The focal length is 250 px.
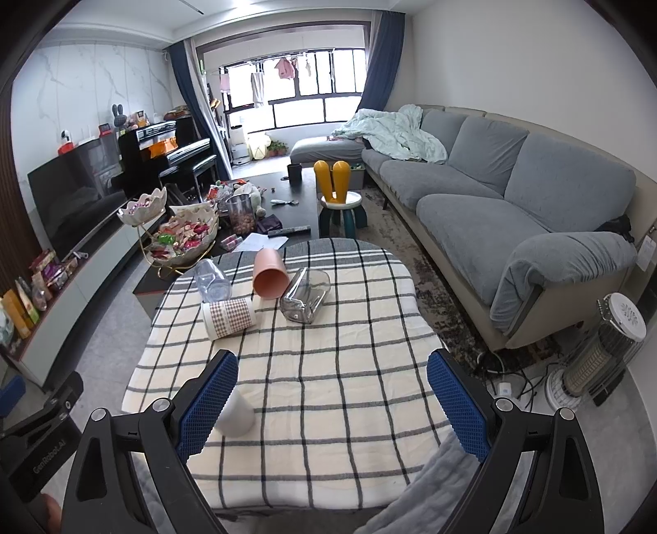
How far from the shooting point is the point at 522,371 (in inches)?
29.42

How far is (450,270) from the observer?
0.955 meters

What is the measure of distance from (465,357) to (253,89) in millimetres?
4566

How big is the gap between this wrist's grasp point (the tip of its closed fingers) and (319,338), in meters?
0.297

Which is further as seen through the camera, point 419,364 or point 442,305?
point 442,305

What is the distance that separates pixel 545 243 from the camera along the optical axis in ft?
1.406

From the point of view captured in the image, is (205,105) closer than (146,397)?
No

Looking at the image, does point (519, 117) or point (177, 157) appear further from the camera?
point (177, 157)

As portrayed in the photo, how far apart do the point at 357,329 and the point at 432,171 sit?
138.1cm

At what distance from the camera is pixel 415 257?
1.399 meters

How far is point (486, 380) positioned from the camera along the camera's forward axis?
2.482ft

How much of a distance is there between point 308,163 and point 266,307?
222.0cm

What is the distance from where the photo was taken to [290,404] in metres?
0.329

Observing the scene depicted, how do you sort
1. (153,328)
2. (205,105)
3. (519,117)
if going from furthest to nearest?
(205,105)
(519,117)
(153,328)

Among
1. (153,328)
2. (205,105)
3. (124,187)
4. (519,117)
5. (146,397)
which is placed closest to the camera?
(146,397)

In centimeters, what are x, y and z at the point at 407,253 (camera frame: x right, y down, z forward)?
(44.7, -17.5, 143.9)

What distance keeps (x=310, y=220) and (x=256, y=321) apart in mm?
613

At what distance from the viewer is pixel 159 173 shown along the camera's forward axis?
1817 mm

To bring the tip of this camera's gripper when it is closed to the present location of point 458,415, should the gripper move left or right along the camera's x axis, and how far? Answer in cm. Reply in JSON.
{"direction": "right", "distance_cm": 4.6}

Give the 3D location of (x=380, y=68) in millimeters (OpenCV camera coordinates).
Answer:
(613, -2718, 2305)

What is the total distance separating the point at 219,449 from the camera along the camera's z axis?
0.269 metres

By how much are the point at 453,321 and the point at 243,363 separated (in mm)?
929

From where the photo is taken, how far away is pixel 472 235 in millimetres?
795

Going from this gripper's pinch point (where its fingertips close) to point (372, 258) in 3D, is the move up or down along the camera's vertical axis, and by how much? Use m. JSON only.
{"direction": "up", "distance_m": 0.092}

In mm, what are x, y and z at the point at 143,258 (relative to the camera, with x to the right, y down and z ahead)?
(-1579, -201, 1691)

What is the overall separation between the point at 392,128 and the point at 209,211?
202.7cm

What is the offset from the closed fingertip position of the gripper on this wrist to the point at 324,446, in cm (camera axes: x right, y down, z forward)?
(-1.0, 17.4, 14.9)
